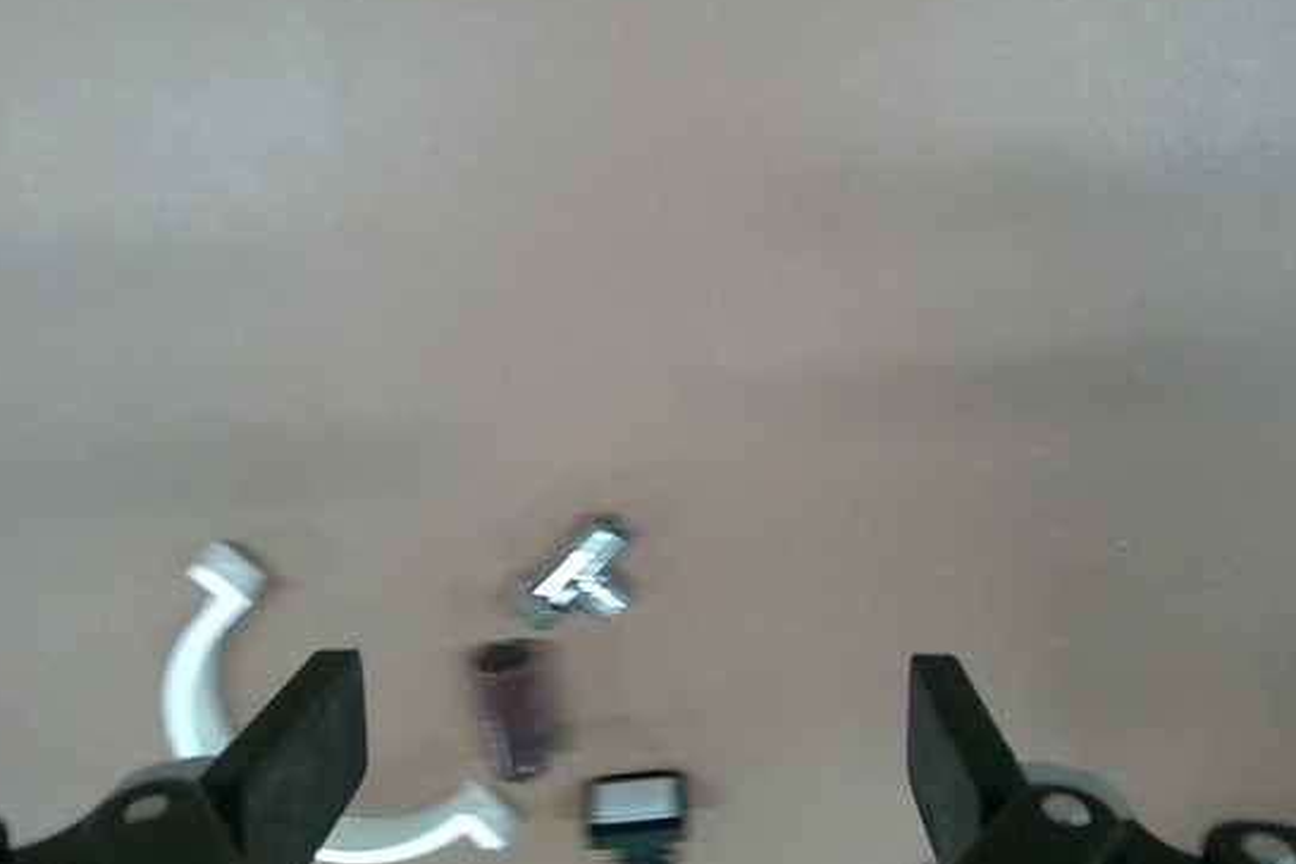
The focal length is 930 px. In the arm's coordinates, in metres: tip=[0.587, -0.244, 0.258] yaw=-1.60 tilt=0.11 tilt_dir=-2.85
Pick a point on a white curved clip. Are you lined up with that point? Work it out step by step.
White curved clip: at (206, 645)
Where the gripper would land: (652, 383)
Offset right in the picture ≈ -0.212 m
Offset up in the picture ≈ -0.117 m
Picture right, in the arm's axes = (cos(yaw), sin(yaw)) = (cos(-1.60), sin(-1.60)) = (-0.029, -1.000)
Picture up, in the arm's axes = (-sin(yaw), cos(yaw)) = (1.000, -0.029)
Move = offset right × picture right + offset up × picture up = -0.212 × (-0.029, -1.000) + (-0.117) × (1.000, -0.029) = (-0.111, 0.215) m
New position = tip + move = (0.587, -0.244) + (-0.111, 0.215) = (0.476, -0.029) m
Distance to move = √((-0.111)² + 0.215²) = 0.242 m
Lined up (within 0.02 m)? 0.242 ≥ 0.02, so no
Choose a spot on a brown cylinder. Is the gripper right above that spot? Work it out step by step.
Brown cylinder: at (511, 707)
Where the gripper would land: (652, 383)
Offset right in the picture ≈ -0.070 m
Offset up in the picture ≈ -0.150 m
Picture right, in the arm's axes = (cos(yaw), sin(yaw)) = (cos(-1.60), sin(-1.60)) = (-0.029, -1.000)
Picture up, in the arm's axes = (-sin(yaw), cos(yaw)) = (1.000, -0.029)
Move = offset right × picture right + offset up × picture up = -0.070 × (-0.029, -1.000) + (-0.150) × (1.000, -0.029) = (-0.148, 0.074) m
New position = tip + move = (0.587, -0.244) + (-0.148, 0.074) = (0.439, -0.170) m
Distance to move = √((-0.148)² + 0.074²) = 0.165 m
Lined up (within 0.02 m)? 0.165 ≥ 0.02, so no
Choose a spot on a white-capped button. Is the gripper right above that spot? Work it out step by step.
White-capped button: at (633, 810)
Where the gripper would land: (652, 383)
Offset right in the picture ≈ -0.015 m
Offset up in the picture ≈ -0.209 m
Picture right, in the arm's axes = (cos(yaw), sin(yaw)) = (cos(-1.60), sin(-1.60)) = (-0.029, -1.000)
Picture up, in the arm's axes = (-sin(yaw), cos(yaw)) = (1.000, -0.029)
Move = offset right × picture right + offset up × picture up = -0.015 × (-0.029, -1.000) + (-0.209) × (1.000, -0.029) = (-0.209, 0.021) m
New position = tip + move = (0.587, -0.244) + (-0.209, 0.021) = (0.378, -0.223) m
Distance to move = √((-0.209)² + 0.021²) = 0.210 m
Lined up (within 0.02 m)? 0.210 ≥ 0.02, so no
